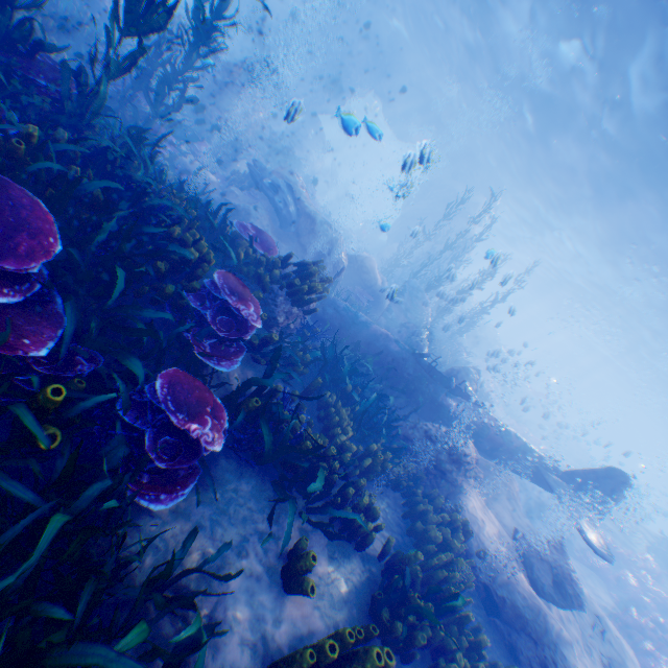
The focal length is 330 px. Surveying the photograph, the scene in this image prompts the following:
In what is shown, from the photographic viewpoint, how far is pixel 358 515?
4465 millimetres

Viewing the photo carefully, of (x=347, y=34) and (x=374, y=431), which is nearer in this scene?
(x=374, y=431)

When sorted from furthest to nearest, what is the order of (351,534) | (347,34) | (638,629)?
(347,34) > (638,629) > (351,534)

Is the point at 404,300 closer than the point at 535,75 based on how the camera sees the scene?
Yes

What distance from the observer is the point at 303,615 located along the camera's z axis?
3.69m

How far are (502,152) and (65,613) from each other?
30322 millimetres

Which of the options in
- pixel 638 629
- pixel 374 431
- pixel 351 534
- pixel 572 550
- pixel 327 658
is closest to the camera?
pixel 327 658

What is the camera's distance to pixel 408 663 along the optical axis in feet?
14.0

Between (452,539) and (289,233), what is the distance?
11169mm

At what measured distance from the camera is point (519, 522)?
927 cm

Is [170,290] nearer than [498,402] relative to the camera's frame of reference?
Yes

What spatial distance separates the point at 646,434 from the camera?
224 feet

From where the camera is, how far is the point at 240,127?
16.9 m

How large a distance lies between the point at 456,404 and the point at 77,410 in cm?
928

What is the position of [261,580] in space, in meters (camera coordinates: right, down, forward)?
(-0.78, 2.67, 3.61)

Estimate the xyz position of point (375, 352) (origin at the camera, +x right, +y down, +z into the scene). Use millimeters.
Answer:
(1227, 543, 9938)

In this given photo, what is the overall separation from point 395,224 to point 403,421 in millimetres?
25645

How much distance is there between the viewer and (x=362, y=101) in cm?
4934

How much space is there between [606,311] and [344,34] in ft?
109

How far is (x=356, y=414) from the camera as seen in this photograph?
22.2 feet

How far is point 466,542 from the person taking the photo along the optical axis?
22.5 ft

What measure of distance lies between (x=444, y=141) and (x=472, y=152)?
8.05ft

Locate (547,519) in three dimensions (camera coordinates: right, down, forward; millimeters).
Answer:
(10844, 9412, 16969)
